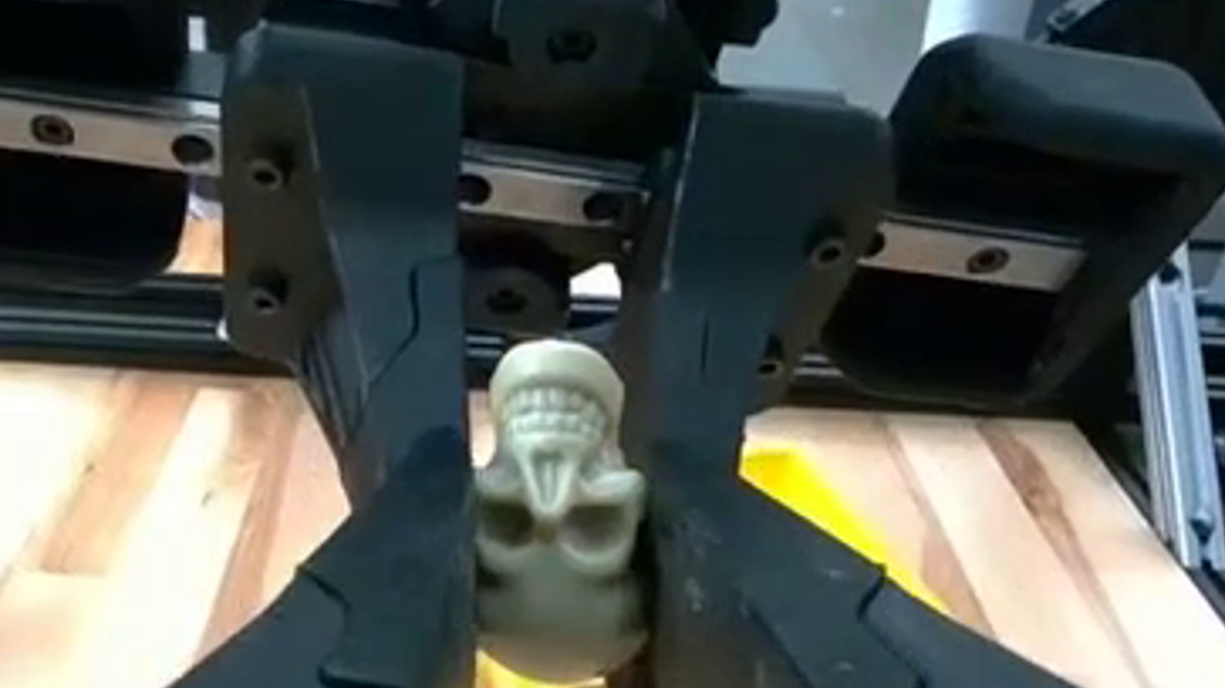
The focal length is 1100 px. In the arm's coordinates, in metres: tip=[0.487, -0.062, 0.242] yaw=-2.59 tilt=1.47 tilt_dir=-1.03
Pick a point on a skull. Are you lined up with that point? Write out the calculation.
Skull: at (561, 494)
Where the gripper would land if lowered straight down: (563, 487)
Offset right in the picture ≈ -0.002 m
Offset up in the picture ≈ -0.011 m
Picture right, in the arm's axes = (cos(yaw), sin(yaw)) = (cos(-2.59), sin(-2.59)) = (-0.852, -0.524)
Picture up, in the arm's axes = (-sin(yaw), cos(yaw)) = (0.524, -0.852)
Move = offset right * picture right + offset up * picture up = -0.002 * (-0.852, -0.524) + (-0.011) * (0.524, -0.852) = (-0.004, 0.010) m
Goal = tip + move = (0.487, -0.062) + (-0.004, 0.010) = (0.483, -0.052) m
Length of the move = sqrt((-0.004)^2 + 0.010^2) = 0.011 m
Lined up (within 0.02 m)? 0.011 < 0.02, so yes
